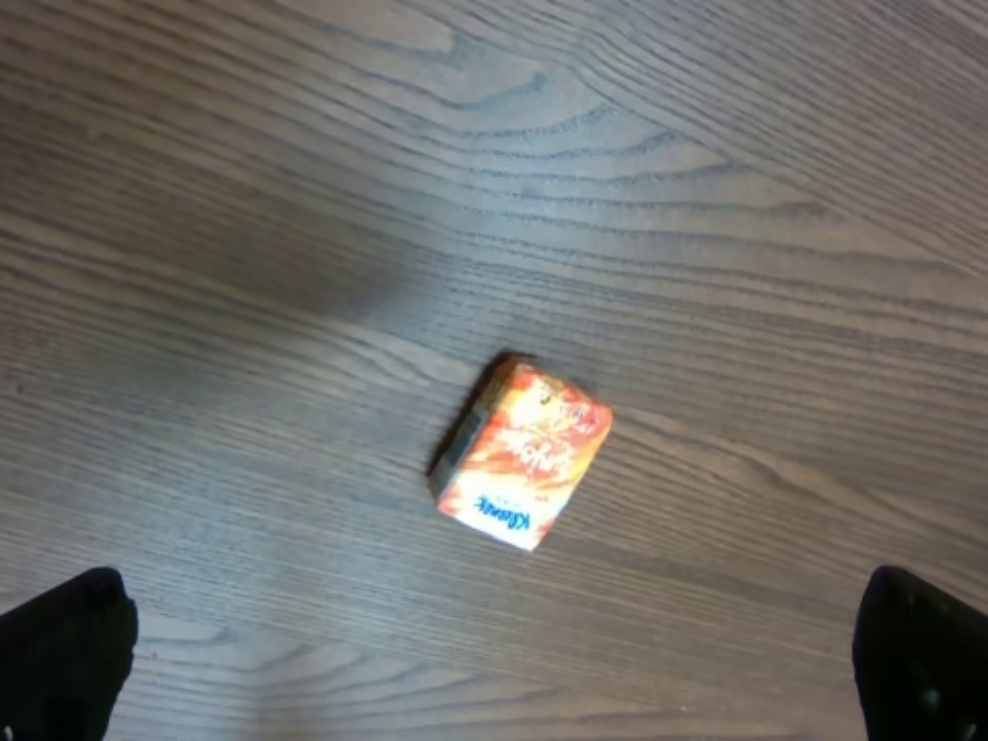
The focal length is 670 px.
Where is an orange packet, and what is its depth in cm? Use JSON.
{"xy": [513, 462], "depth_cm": 28.7}
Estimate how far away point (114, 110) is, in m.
0.243
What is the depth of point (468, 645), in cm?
34.8
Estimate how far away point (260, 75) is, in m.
0.248
